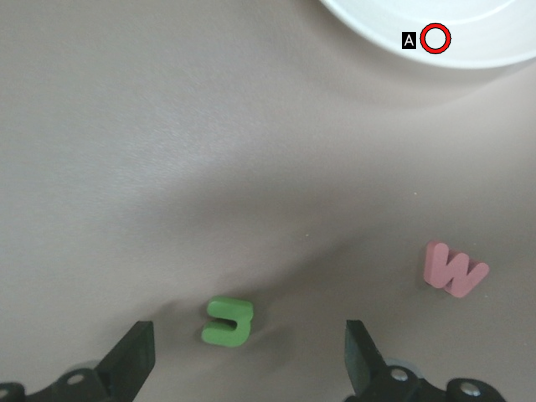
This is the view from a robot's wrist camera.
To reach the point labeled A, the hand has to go right.
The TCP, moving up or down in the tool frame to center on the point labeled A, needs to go 6 inches up.
